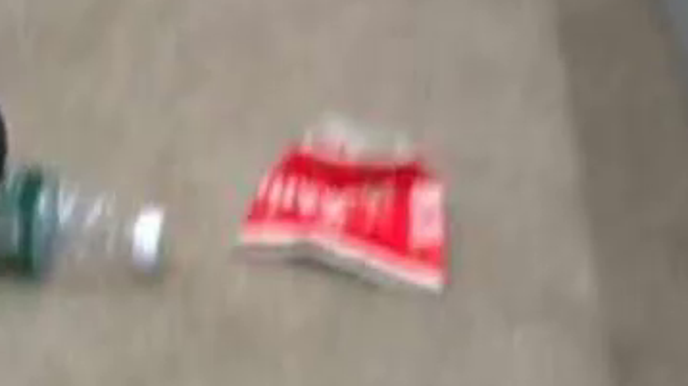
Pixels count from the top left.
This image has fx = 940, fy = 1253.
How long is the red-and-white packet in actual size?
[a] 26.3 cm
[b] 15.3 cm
b

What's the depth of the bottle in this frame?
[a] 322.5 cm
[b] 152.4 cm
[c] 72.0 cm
c

